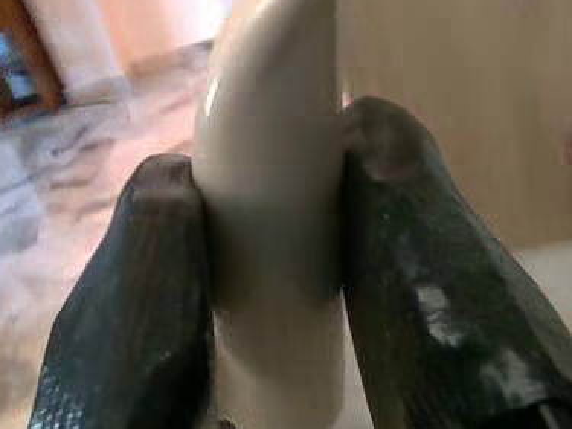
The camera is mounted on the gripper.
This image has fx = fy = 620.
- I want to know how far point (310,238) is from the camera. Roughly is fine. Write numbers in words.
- eight centimetres
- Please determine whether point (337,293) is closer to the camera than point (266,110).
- nope
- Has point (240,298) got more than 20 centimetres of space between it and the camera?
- nope
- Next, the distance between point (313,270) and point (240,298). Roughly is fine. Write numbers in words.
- one centimetre
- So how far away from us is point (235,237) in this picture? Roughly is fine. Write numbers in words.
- eight centimetres
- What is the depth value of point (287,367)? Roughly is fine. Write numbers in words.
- ten centimetres
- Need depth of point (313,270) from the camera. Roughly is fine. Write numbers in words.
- nine centimetres
